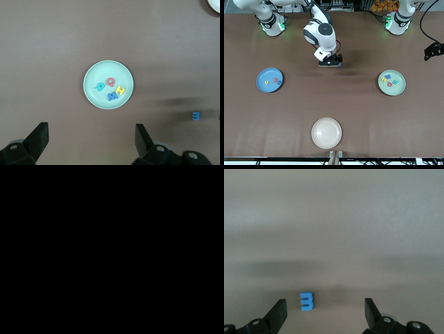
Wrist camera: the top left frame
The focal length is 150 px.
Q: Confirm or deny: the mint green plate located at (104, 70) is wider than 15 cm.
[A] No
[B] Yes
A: [B] Yes
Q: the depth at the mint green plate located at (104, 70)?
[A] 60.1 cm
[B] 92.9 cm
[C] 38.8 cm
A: [A] 60.1 cm
